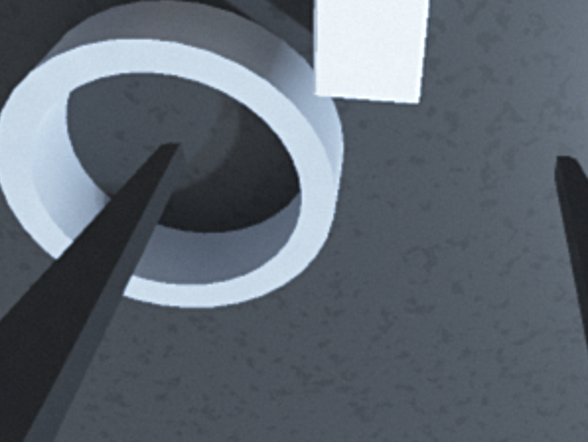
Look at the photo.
Operator: Identify the one closer to the camera: the surface at column 504, row 182 or the surface at column 174, row 352.
Robot: the surface at column 504, row 182
Operator: Let me know the depth of the surface at column 531, row 182.
Robot: approximately 23.3cm
Operator: Depth-wise, which is further back, the surface at column 330, row 24 or the surface at column 403, row 220?
Robot: the surface at column 403, row 220
Operator: depth from camera for the surface at column 233, row 93
Robot: approximately 19.9cm
Operator: What depth does the camera see the surface at column 239, row 105 at?
Robot: approximately 23.0cm
Operator: Can you estimate how far the surface at column 233, row 93 is from the surface at column 330, row 24?
Robot: approximately 3.6cm
